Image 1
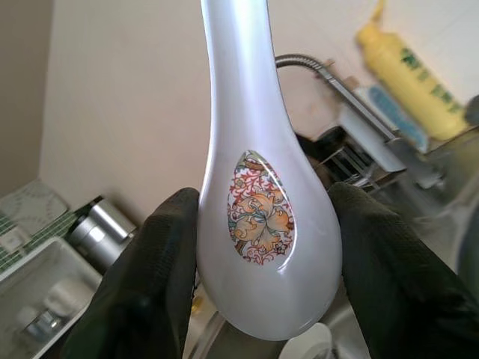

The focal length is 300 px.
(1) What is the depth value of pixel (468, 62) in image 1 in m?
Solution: Close to 0.384 m.
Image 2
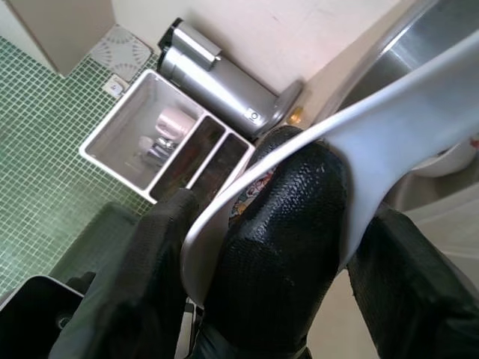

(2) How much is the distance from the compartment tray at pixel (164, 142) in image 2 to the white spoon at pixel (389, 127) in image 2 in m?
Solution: Looks like 0.787 m.
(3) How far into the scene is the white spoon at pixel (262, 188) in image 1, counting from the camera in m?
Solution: I'd estimate 0.090 m.
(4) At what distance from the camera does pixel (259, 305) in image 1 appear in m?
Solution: I'd estimate 0.091 m.
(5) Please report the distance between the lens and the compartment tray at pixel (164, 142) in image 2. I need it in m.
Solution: I'd estimate 0.811 m.
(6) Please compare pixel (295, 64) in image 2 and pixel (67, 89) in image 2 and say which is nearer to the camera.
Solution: Going with pixel (295, 64) in image 2.
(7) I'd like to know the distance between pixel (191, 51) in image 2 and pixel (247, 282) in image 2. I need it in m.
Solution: Somewhere around 0.796 m.
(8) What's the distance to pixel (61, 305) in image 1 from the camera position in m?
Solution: Approximately 0.747 m.
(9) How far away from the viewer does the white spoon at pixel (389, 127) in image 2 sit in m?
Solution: The depth is 0.063 m.
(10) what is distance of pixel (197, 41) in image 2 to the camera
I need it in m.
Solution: Roughly 0.761 m from the viewpoint.
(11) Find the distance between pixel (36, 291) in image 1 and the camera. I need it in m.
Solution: Approximately 0.794 m.
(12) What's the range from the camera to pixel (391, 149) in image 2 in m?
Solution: About 0.065 m from the camera.
